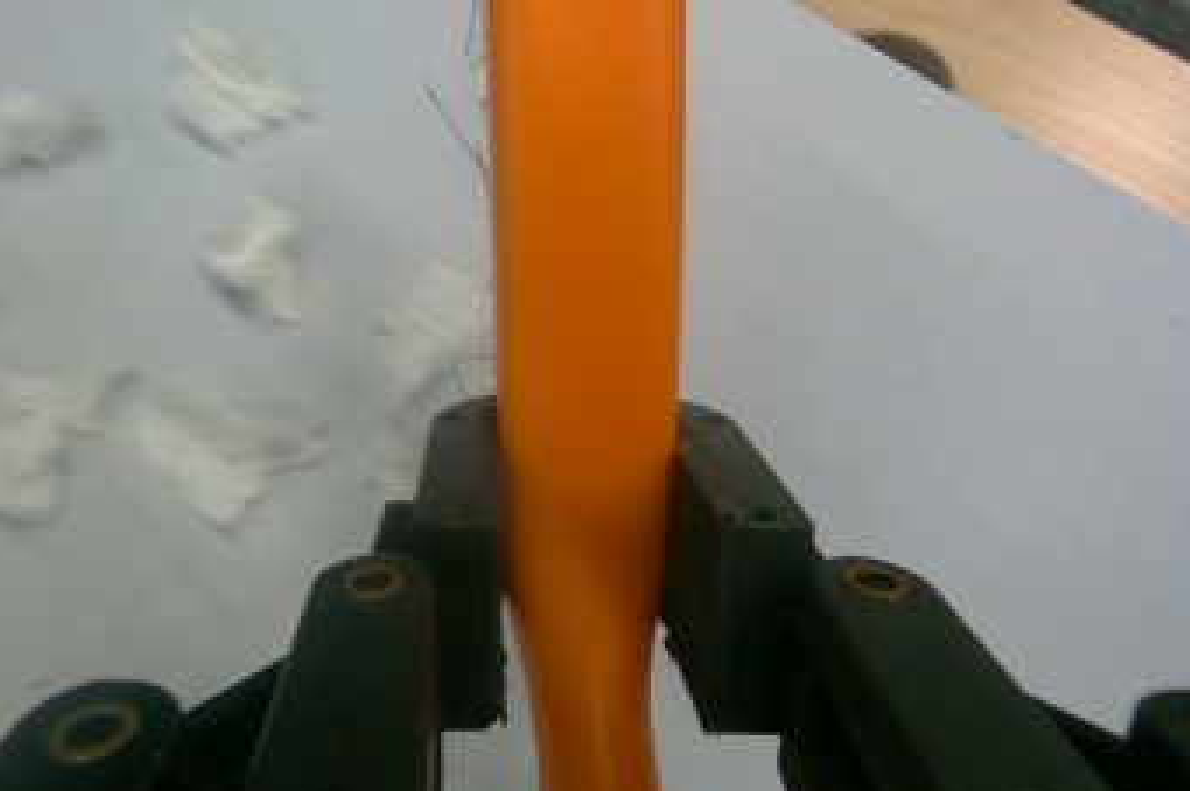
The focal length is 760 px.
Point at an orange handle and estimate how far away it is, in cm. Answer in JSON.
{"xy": [586, 54], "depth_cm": 7.9}
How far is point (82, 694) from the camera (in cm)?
6.1
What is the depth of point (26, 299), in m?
0.25
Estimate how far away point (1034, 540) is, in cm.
21.5
